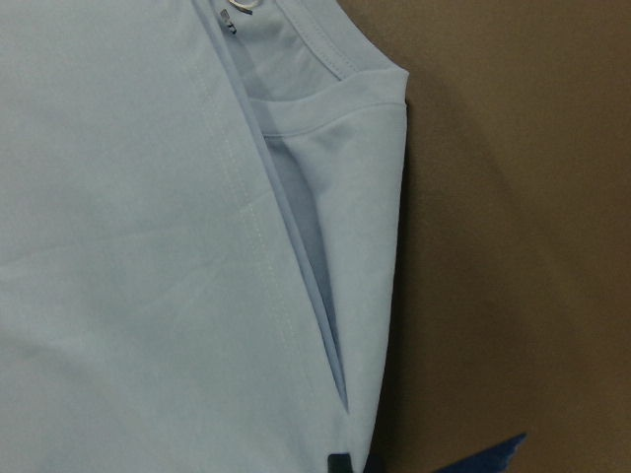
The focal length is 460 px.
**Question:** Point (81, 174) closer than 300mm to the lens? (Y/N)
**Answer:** Y

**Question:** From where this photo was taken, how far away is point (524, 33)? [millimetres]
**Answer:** about 208mm

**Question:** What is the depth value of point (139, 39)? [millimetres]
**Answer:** about 247mm

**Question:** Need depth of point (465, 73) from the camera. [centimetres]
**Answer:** about 21.1cm

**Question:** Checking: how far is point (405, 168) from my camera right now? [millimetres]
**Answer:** about 212mm

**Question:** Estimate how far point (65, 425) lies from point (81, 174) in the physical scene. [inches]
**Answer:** about 5.1in

